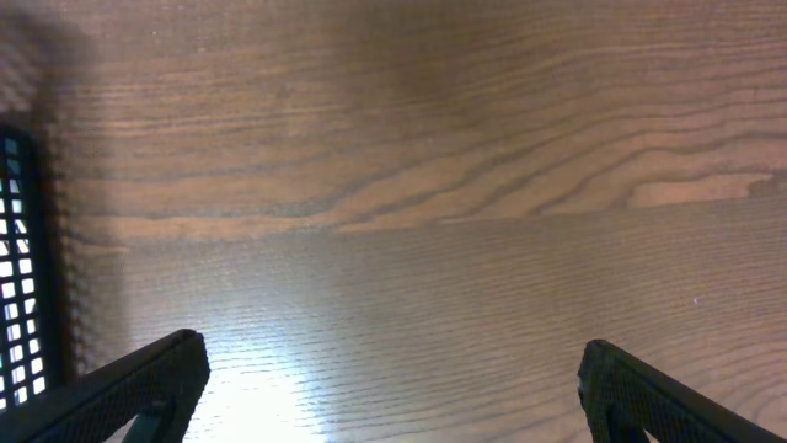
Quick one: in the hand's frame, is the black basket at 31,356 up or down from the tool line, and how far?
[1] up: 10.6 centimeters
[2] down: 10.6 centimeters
[2] down: 10.6 centimeters
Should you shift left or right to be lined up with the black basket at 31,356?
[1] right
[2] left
[2] left
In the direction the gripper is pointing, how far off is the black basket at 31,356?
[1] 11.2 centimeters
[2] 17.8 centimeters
[1] 11.2 centimeters
